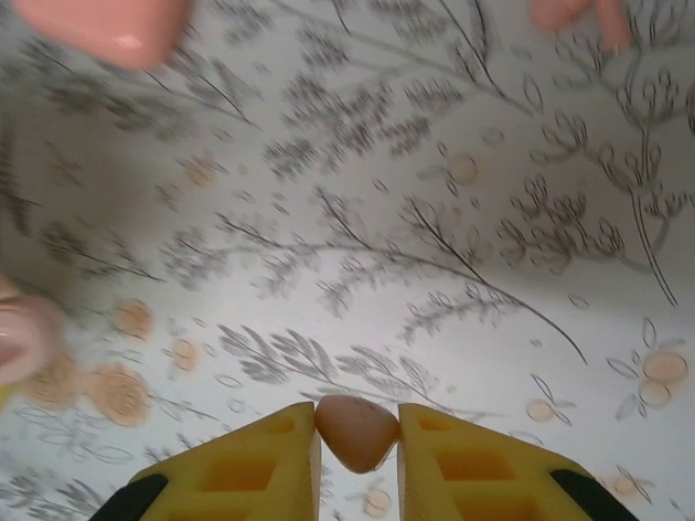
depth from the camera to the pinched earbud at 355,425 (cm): 8.3
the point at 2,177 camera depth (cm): 18.2
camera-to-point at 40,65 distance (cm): 16.8
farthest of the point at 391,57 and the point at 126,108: point at 126,108
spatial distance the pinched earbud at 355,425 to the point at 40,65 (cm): 18.4
